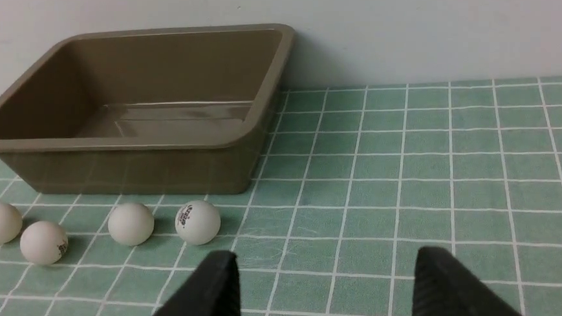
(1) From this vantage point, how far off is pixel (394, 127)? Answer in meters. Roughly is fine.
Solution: 0.64 metres
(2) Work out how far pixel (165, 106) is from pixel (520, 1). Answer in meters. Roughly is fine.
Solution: 0.44 metres
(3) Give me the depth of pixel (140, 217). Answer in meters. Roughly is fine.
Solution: 0.55 metres
